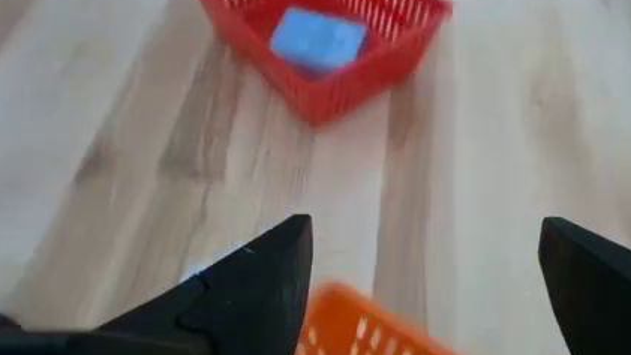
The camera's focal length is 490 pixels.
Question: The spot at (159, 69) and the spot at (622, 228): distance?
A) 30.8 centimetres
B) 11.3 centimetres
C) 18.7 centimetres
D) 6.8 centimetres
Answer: A

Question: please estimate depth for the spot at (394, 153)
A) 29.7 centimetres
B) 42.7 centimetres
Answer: A

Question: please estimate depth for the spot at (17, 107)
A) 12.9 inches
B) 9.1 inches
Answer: A

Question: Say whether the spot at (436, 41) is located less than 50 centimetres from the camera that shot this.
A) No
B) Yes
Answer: B

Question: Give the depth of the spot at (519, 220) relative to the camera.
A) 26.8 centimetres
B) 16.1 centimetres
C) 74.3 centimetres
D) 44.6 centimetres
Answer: A

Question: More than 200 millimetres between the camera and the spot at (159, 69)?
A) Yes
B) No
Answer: A

